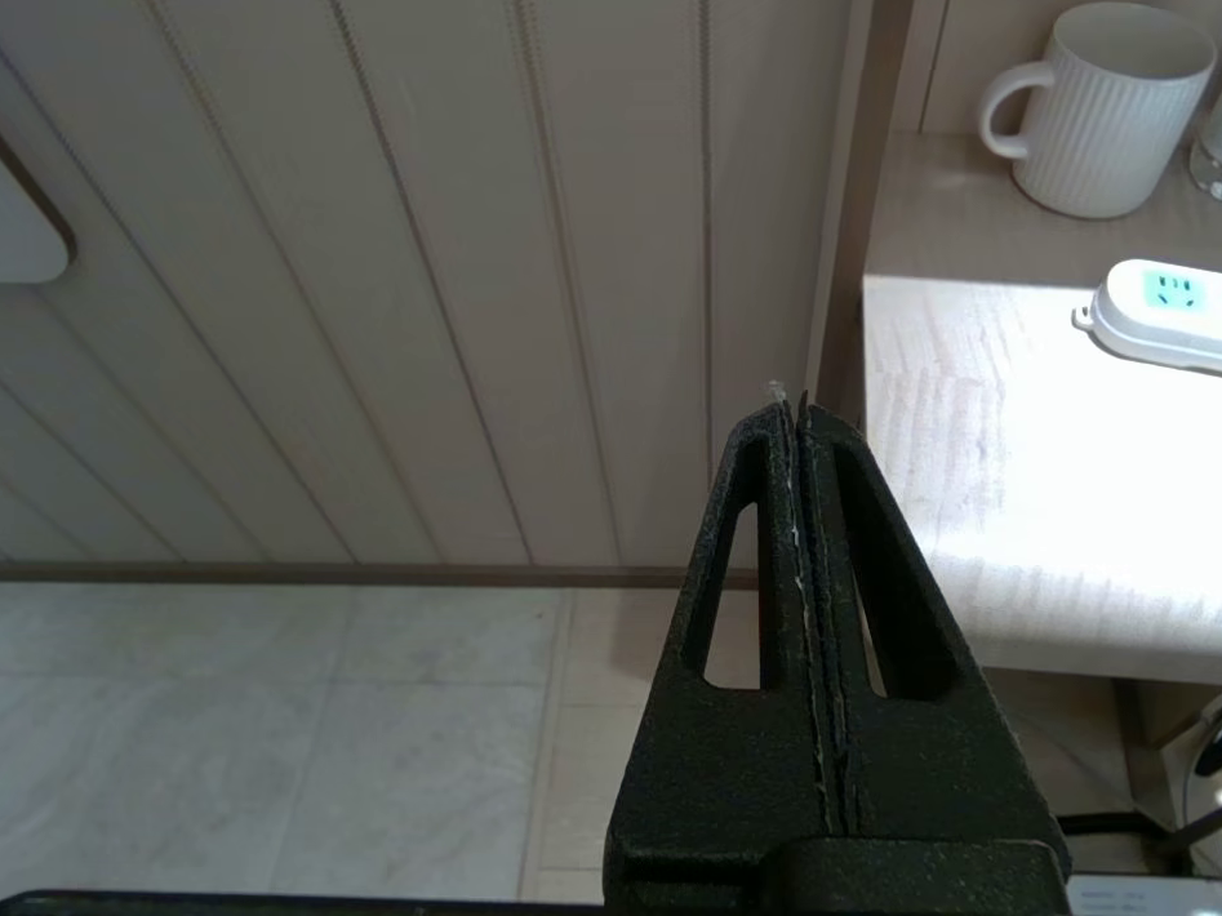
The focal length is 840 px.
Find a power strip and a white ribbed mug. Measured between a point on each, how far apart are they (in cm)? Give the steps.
Power strip: at (1185, 318), depth ≈ 45.4 cm
White ribbed mug: at (1145, 101), depth ≈ 47.9 cm
Gap in the image plane ≈ 13.0 cm
Depth gap = 47.9 - 45.4 = 2.5 cm
Distance = √(gap in the image plane² + depth gap²) = √(13.0² + 2.5²) = 13.2 cm
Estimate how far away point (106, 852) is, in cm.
104.0
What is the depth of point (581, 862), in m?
1.025
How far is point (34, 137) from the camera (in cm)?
67.8
